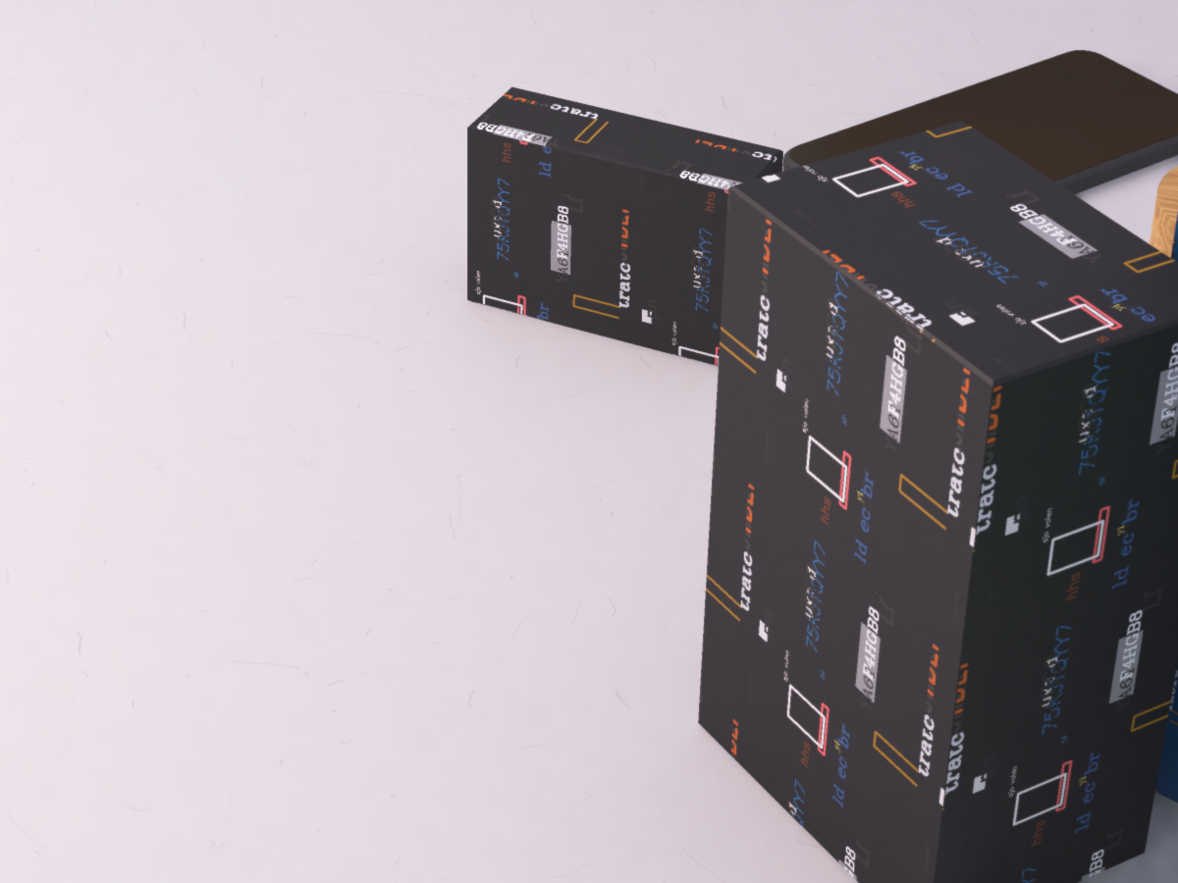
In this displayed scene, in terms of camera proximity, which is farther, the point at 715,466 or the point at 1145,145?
the point at 1145,145

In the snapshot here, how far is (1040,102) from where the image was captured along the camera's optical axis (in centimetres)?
103.1

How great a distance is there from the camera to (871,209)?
0.655 metres

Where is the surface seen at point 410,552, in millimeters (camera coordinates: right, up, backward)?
(-49, -31, -811)

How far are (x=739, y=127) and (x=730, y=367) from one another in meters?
0.355

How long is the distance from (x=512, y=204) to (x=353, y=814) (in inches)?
9.64

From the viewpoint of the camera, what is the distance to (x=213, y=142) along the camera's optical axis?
1009 mm

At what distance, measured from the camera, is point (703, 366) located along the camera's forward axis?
0.895 metres

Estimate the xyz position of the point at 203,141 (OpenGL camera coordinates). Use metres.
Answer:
(-0.133, 0.104, -1.009)

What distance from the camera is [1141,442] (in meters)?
0.632

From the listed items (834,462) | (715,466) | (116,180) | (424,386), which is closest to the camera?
(834,462)

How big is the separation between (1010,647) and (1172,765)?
0.338ft

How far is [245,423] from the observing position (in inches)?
33.98

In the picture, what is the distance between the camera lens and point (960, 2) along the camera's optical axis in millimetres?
1118

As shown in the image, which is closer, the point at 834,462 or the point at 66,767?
the point at 834,462

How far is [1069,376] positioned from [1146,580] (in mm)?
72

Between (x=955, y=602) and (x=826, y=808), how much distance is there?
94 mm

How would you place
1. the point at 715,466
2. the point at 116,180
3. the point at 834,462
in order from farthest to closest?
the point at 116,180, the point at 715,466, the point at 834,462

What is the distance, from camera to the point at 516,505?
32.72 inches

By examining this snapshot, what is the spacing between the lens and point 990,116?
3.351 feet

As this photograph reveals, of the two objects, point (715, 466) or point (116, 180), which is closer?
point (715, 466)

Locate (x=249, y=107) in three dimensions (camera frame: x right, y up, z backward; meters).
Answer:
(-0.120, 0.118, -1.031)

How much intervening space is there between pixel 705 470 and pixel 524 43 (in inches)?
11.19
